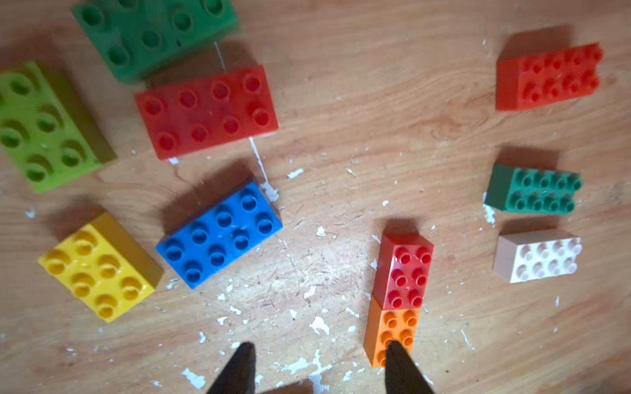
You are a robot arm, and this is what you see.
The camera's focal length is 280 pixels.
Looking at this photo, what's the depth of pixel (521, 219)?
0.230 m
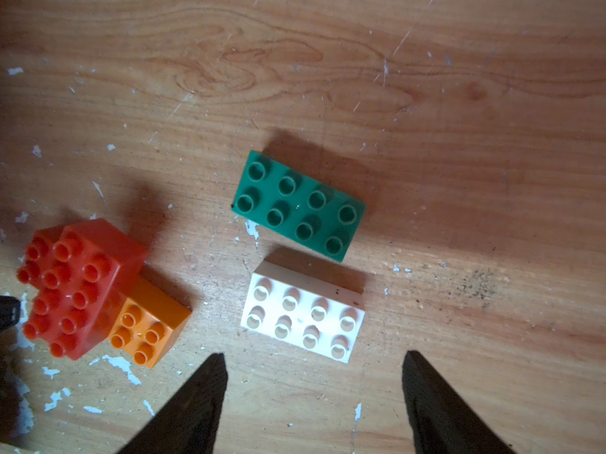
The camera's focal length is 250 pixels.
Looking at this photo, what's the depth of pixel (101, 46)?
0.151 m
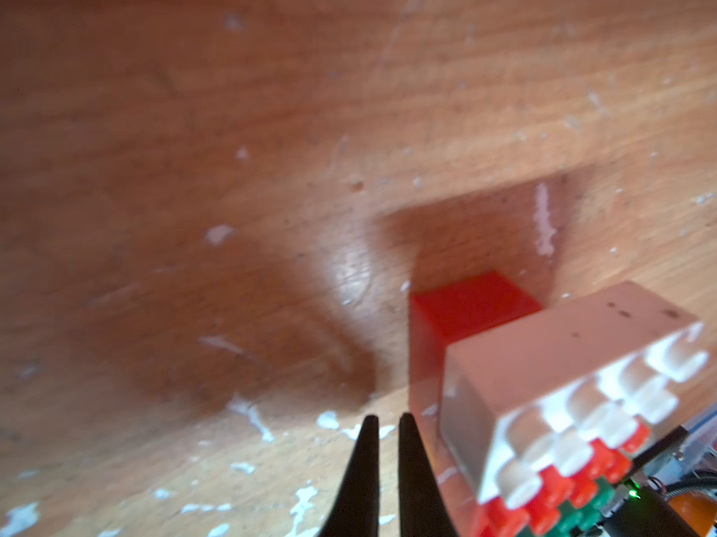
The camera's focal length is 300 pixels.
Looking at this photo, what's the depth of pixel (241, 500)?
0.104 m
